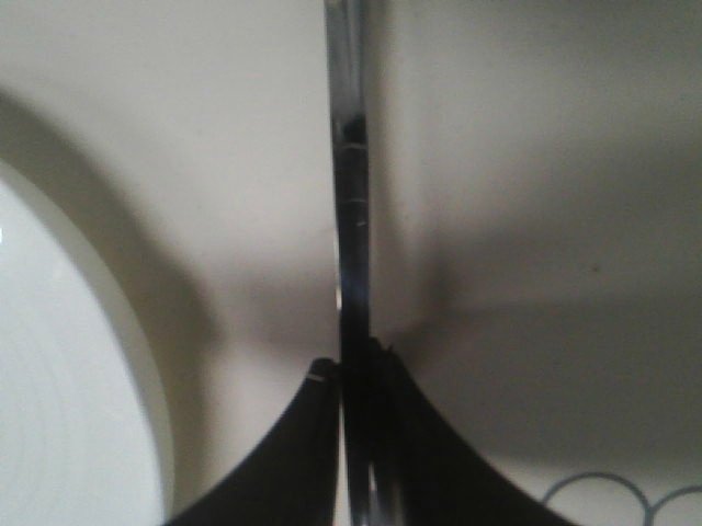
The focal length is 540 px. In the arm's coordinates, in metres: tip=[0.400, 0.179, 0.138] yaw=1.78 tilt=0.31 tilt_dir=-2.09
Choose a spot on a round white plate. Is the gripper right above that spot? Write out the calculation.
Round white plate: at (81, 459)
Going straight down, the gripper lands at: (367, 386)
Error right in the image ≈ -0.083 m
Error up in the image ≈ -0.029 m
Image right, in the arm's axes = (cos(yaw), sin(yaw)) = (cos(1.78), sin(1.78)) = (-0.208, 0.978)
Image up, in the arm's axes = (-sin(yaw), cos(yaw)) = (-0.978, -0.208)
Move = error right · image right + error up · image up = -0.083 · (-0.208, 0.978) + (-0.029) · (-0.978, -0.208) = (0.046, -0.075) m
Target = tip + move = (0.400, 0.179) + (0.046, -0.075) = (0.446, 0.104) m
Distance to move = √(0.046² + (-0.075)²) = 0.088 m
Lined up (within 0.02 m)? 0.088 ≥ 0.02, so no
